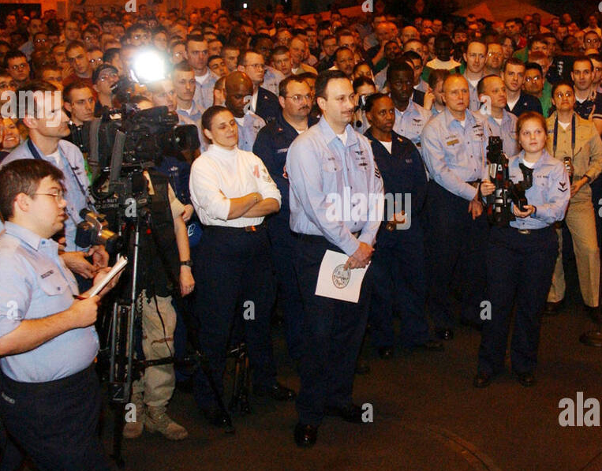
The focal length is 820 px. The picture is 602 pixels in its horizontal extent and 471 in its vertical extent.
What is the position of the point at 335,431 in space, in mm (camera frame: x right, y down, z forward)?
(207, 1153, 4810)

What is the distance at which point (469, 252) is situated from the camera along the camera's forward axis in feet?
21.5

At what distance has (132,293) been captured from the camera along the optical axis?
4.07 meters

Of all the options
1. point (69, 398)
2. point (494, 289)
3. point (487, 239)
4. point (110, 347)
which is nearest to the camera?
point (69, 398)

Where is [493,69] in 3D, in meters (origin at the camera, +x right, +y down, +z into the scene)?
(1.84, -1.58, 7.71)

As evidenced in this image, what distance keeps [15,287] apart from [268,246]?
230 centimetres

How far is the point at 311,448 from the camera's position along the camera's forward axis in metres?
4.61

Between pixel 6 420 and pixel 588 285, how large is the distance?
487 centimetres

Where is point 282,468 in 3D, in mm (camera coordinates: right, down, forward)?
(-95, 1249, 4399)

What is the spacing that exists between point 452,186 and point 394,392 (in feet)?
5.51

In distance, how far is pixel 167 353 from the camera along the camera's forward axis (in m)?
4.77

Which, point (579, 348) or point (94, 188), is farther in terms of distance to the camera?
point (579, 348)

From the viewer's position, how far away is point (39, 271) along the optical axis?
2988mm

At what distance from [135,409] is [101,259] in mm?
1442

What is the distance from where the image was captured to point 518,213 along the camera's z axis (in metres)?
5.20

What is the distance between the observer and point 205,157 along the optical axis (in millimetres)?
4889

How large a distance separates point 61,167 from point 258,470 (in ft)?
6.41

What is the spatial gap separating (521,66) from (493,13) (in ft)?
43.0

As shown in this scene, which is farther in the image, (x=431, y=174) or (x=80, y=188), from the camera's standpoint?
(x=431, y=174)

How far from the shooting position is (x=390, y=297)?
5914 mm

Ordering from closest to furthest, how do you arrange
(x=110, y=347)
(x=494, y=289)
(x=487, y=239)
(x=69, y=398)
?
(x=69, y=398) → (x=110, y=347) → (x=494, y=289) → (x=487, y=239)

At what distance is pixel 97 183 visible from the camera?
4.40m

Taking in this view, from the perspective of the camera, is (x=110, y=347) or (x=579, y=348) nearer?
(x=110, y=347)
